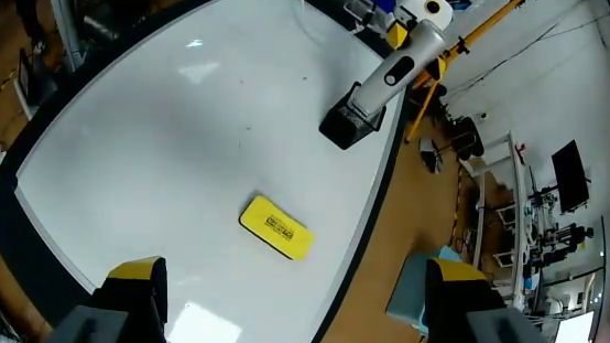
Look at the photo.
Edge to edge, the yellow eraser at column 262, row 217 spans 51 millimeters.
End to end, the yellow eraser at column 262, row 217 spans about 108 millimeters.
